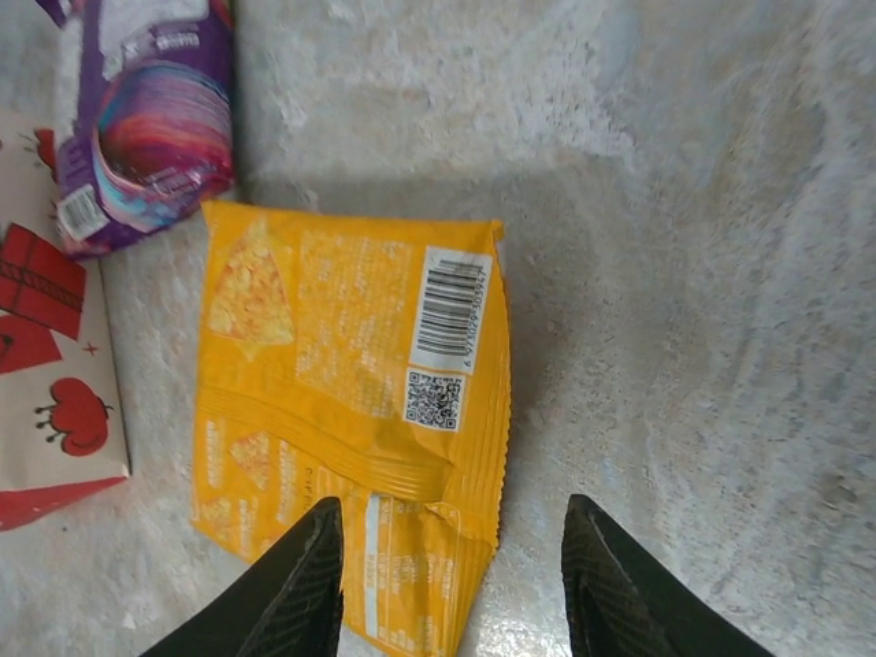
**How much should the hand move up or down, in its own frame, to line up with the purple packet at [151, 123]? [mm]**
54 mm up.

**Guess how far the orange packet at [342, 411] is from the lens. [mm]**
About 151 mm.

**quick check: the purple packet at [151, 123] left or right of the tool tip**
Left.

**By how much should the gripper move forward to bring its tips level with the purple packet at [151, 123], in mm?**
About 153 mm.

